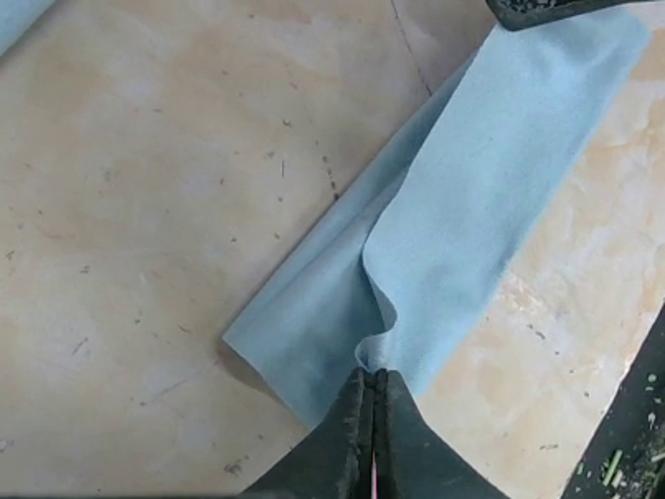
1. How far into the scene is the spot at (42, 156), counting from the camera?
6.0 in
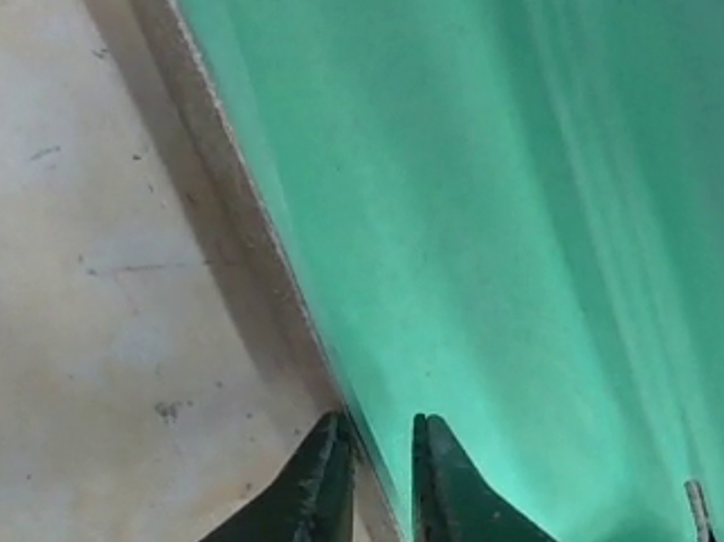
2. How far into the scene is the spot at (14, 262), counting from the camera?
5.3 in
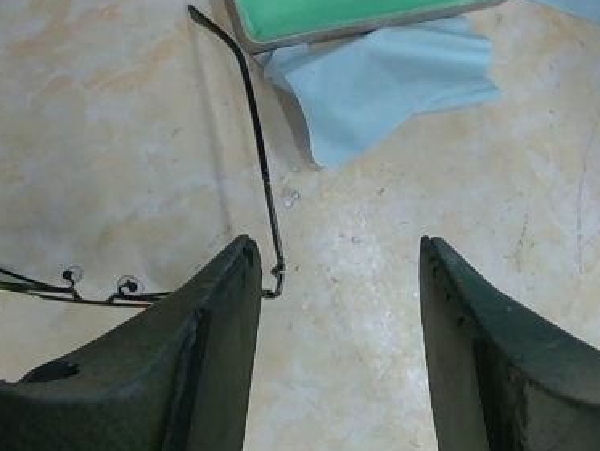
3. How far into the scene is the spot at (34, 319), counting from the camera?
10.7 in
